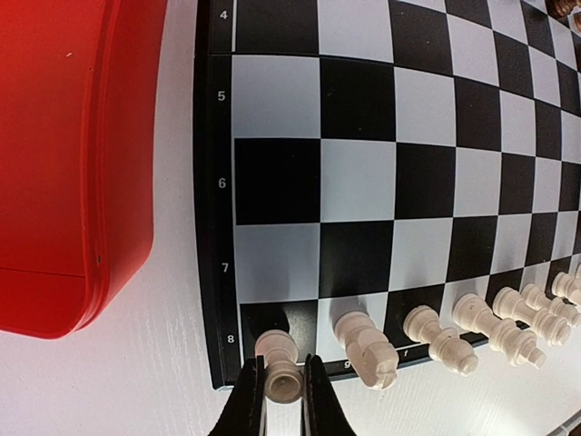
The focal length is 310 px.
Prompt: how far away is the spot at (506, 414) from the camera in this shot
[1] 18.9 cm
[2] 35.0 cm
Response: 1

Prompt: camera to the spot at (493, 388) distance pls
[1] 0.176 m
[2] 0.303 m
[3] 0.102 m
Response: 1

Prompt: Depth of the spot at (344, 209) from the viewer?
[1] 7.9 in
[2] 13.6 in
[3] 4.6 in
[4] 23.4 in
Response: 3

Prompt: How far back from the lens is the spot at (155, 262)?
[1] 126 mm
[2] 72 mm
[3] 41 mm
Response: 1

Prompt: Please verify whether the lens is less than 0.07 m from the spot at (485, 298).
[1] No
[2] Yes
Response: 1

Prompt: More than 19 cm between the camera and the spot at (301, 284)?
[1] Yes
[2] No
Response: 2

